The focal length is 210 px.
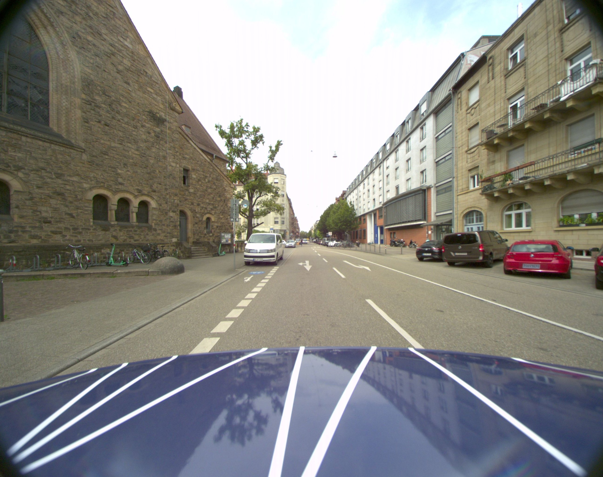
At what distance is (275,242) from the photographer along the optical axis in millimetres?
12702

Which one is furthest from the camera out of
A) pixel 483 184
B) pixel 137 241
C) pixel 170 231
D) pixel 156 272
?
pixel 483 184

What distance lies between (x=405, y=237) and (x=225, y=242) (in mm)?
24467

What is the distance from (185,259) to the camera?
14.4 m

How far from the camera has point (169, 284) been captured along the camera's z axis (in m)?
7.75

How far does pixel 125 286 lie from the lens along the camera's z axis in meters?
7.31

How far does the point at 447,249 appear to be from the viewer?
445 inches

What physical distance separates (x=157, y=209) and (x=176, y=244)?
8.22ft

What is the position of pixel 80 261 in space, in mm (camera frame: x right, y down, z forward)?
(-9828, 905, 9354)

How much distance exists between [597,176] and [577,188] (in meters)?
0.92

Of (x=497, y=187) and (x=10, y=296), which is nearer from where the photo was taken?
(x=10, y=296)

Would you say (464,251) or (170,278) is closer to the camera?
(170,278)

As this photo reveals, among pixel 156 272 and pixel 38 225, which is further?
pixel 38 225

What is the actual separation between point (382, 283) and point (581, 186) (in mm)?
12351

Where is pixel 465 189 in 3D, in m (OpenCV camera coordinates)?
(14.71, -4.64, 19.10)

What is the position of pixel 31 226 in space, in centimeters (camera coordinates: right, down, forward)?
(-1166, -63, 912)

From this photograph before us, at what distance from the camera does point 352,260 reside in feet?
53.0

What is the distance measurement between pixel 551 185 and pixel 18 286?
23214 mm

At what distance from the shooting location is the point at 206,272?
33.7 feet

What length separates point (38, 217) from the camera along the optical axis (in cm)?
927

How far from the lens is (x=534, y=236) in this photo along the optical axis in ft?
42.9

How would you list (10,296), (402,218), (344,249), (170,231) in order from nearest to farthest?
(10,296) < (170,231) < (402,218) < (344,249)

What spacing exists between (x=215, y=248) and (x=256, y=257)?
255 inches
